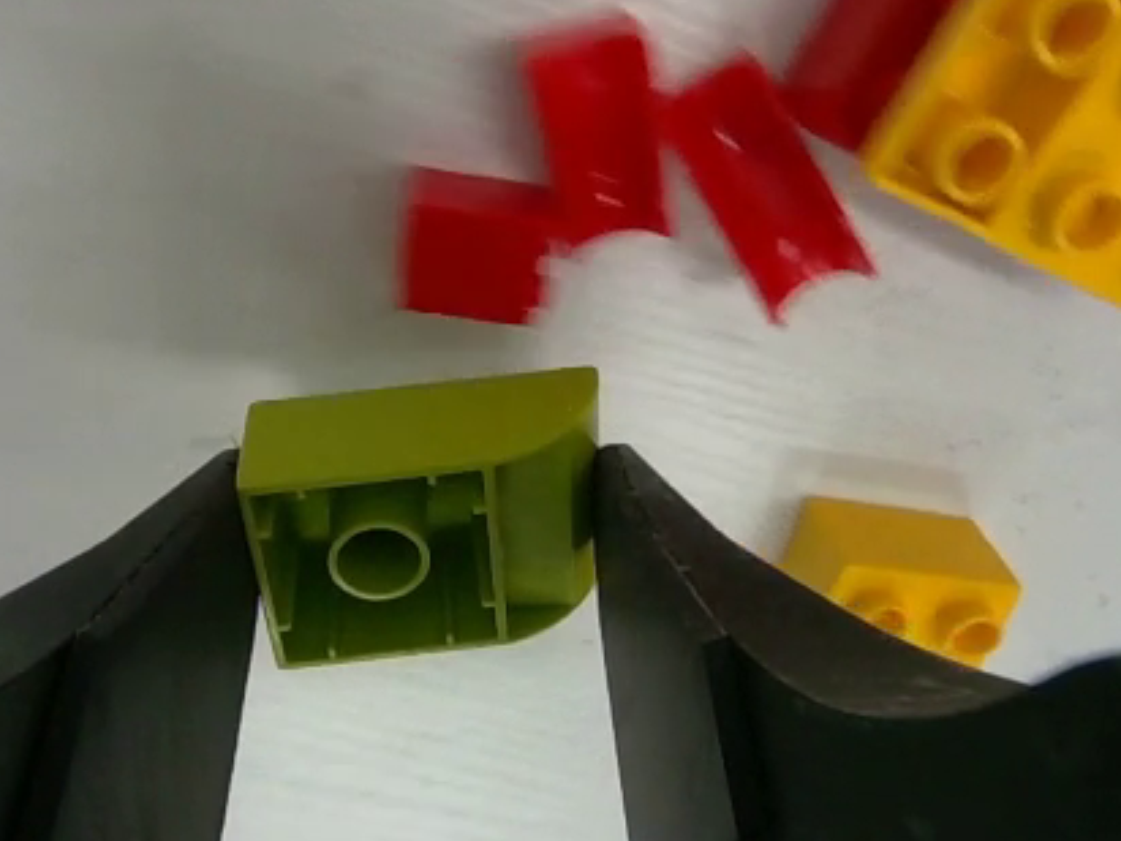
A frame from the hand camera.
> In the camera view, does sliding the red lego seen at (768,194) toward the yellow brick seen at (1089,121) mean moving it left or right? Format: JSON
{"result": "right"}
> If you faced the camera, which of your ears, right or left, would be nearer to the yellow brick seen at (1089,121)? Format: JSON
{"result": "left"}
